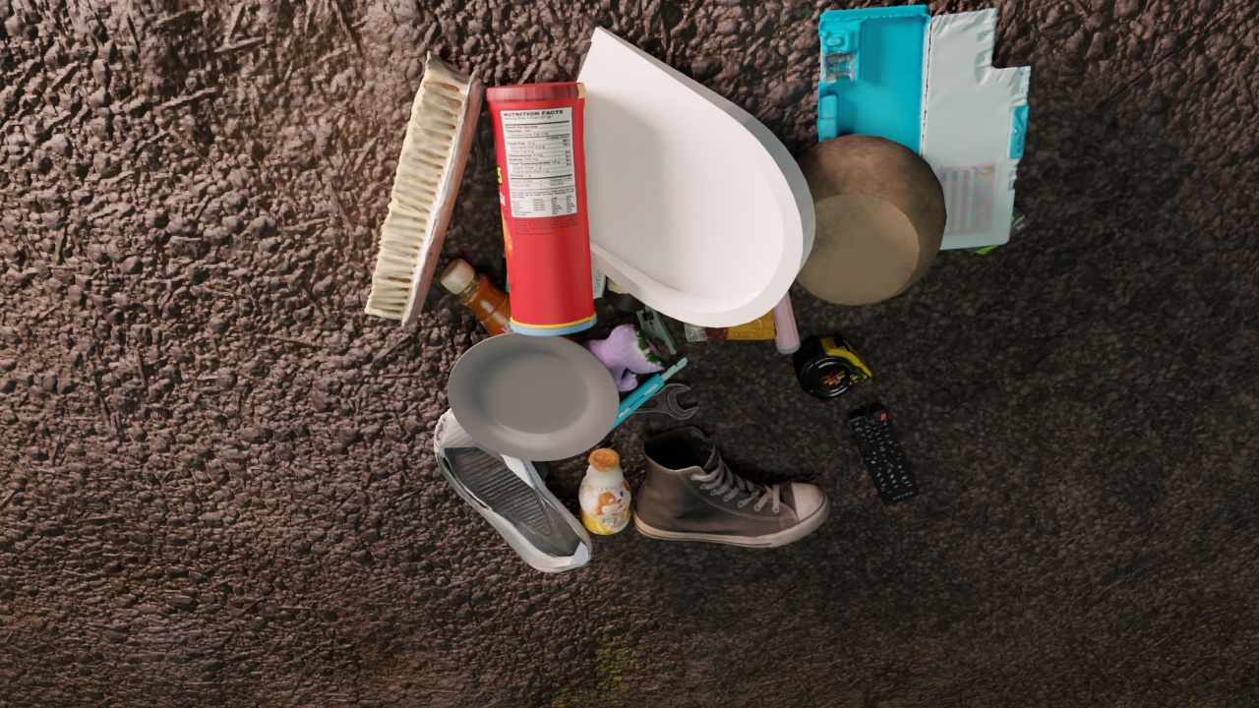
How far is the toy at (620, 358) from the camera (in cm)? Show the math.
Edge pixels: (592, 339), (630, 390)
Real size across the line of sight ~ 6.8 cm
Apparent size = sqrt((630 - 592)**2 + (390 - 339)**2) = 64 px
Focal length ~ 900 px
Distance from the camera = focal length * real size / apparent size = 900 * 6.8 / 64 = 95.6 cm
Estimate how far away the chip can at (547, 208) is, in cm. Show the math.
Edge pixels: (535, 84), (547, 336)
Real size across the line of sight ~ 22.6 cm
Apparent size = sqrt((547 - 535)**2 + (336 - 84)**2) = 252 px
Distance from the camera = focal length * real size / apparent size = 900 * 22.6 / 252 = 80.7 cm
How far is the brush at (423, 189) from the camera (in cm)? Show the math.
Edge pixels: (456, 70), (390, 319)
Real size across the line of sight ~ 23.8 cm
Apparent size = sqrt((456 - 390)**2 + (319 - 70)**2) = 258 px
Distance from the camera = focal length * real size / apparent size = 900 * 23.8 / 258 = 83.0 cm
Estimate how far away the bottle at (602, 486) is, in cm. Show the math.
Edge pixels: (605, 448), (605, 535)
Real size across the line of sight ~ 10.4 cm
Apparent size = 535 - 448 = 87 px
Distance from the camera = focal length * real size / apparent size = 900 * 10.4 / 87 = 107.6 cm
